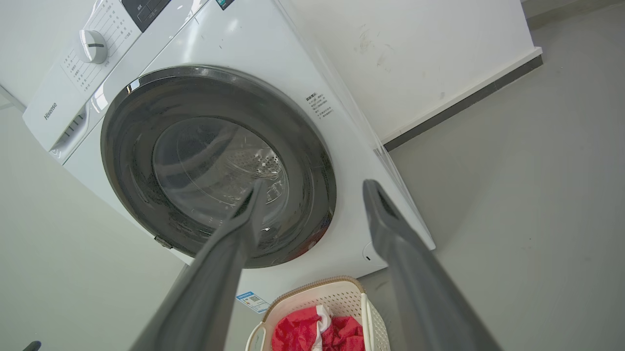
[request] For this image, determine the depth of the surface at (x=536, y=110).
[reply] about 76.0 centimeters
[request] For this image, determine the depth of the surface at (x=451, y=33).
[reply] about 86.8 centimeters
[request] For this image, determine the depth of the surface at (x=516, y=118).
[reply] about 79.2 centimeters
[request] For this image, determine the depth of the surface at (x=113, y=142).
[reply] about 46.2 centimeters
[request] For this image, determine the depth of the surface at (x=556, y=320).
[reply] about 39.9 centimeters
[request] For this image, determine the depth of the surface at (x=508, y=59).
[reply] about 89.9 centimeters
